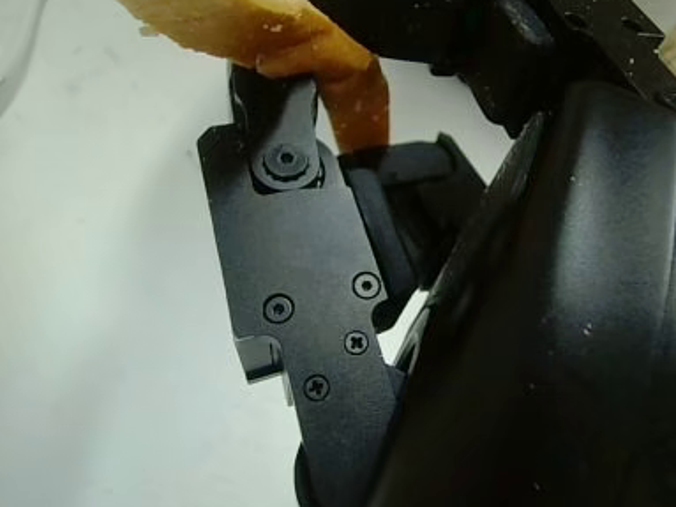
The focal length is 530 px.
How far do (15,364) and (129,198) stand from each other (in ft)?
0.288

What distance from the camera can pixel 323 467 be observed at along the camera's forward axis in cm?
6.9

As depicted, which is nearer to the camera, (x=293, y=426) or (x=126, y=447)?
(x=126, y=447)

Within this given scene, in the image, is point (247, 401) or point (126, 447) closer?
point (126, 447)

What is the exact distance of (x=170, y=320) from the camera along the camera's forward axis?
25.5cm

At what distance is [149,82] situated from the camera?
0.993 ft

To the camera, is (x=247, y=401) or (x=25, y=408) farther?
(x=247, y=401)

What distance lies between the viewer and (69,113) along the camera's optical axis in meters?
0.270

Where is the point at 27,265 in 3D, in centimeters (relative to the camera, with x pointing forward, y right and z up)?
(23.3, -12.4, -0.4)

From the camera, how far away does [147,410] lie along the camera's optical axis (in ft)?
0.767

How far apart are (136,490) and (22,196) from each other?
0.425 ft

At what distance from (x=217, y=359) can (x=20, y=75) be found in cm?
16.3

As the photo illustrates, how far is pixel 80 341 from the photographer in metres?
0.231

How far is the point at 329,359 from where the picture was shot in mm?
74

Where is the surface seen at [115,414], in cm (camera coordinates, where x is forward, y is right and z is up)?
(22.7, -8.6, -6.2)

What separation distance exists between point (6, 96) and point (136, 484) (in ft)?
0.590

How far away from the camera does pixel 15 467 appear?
7.95 inches

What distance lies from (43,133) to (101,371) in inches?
4.49

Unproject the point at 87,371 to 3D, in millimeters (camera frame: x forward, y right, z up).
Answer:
(228, -97, -46)

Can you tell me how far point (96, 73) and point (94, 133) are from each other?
0.038m

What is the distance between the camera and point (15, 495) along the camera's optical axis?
19.9cm
